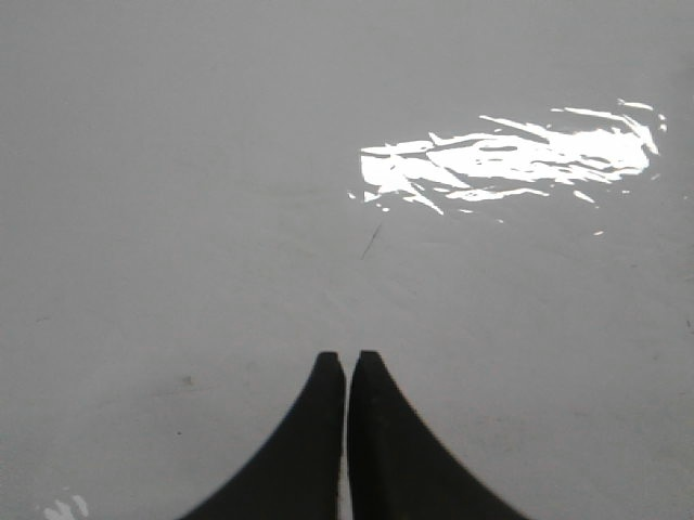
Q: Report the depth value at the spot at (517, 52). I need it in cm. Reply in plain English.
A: I'd estimate 22.8 cm.
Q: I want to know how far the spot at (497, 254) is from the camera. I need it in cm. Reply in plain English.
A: 19.9 cm from the camera.
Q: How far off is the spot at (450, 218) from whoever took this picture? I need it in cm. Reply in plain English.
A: I'd estimate 20.4 cm.
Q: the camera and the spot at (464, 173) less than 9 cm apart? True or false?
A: false
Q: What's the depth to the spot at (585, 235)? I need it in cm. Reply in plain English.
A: Its depth is about 20.1 cm.
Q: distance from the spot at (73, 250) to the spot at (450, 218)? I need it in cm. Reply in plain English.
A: Around 14.4 cm.
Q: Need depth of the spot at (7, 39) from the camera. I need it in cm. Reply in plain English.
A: I'd say 23.6 cm.
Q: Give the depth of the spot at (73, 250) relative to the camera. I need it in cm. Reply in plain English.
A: Roughly 20.5 cm from the viewpoint.
